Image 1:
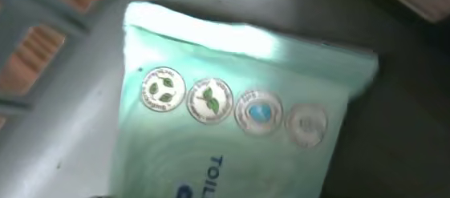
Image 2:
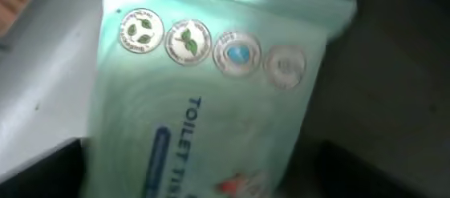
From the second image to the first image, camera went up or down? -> Up
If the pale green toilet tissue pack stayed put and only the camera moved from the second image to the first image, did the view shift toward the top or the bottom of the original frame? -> The top
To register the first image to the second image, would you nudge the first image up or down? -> Up
